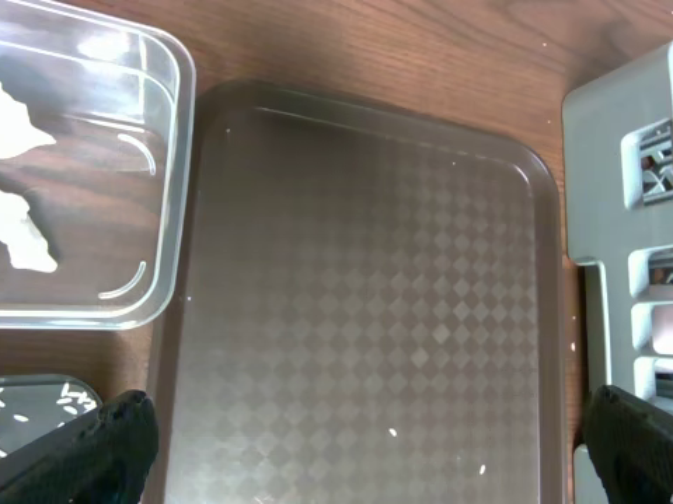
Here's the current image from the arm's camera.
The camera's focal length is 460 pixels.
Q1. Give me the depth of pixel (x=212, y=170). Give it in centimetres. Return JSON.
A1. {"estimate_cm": 30.0}

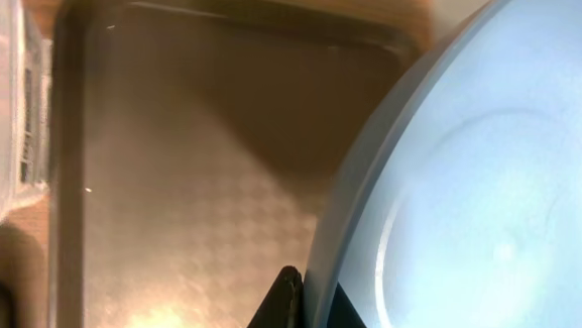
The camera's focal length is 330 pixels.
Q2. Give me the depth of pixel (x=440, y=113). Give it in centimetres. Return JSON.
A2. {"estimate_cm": 10.4}

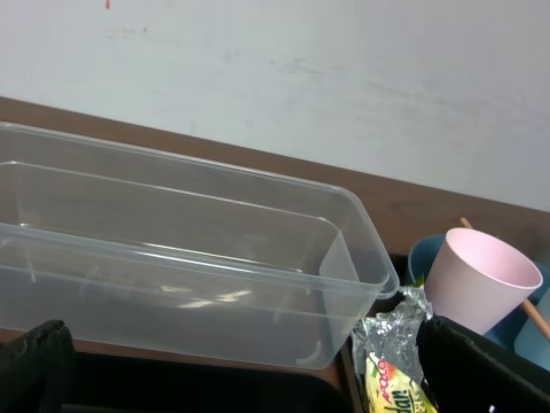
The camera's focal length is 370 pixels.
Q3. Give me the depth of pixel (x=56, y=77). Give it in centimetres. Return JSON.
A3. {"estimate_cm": 53.8}

